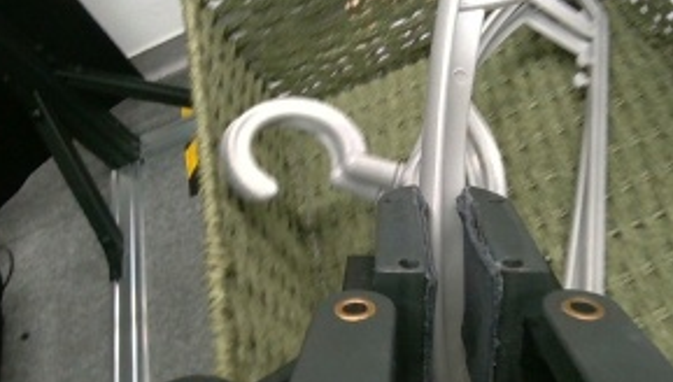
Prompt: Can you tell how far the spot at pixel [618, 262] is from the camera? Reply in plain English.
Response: Estimated at 9.5 inches.

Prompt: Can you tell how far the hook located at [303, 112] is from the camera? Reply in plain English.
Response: Estimated at 9.9 inches.

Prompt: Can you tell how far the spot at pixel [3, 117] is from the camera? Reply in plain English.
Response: Estimated at 46.1 inches.

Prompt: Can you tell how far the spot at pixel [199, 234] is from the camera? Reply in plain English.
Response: Estimated at 45.7 inches.

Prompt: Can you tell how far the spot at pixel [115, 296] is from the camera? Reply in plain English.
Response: Estimated at 45.1 inches.

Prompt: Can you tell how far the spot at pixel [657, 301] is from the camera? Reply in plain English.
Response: Estimated at 8.9 inches.

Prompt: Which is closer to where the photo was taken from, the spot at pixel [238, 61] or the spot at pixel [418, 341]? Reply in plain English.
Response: The spot at pixel [418, 341].

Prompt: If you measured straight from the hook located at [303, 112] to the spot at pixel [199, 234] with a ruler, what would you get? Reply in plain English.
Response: That's roughly 37.9 inches.

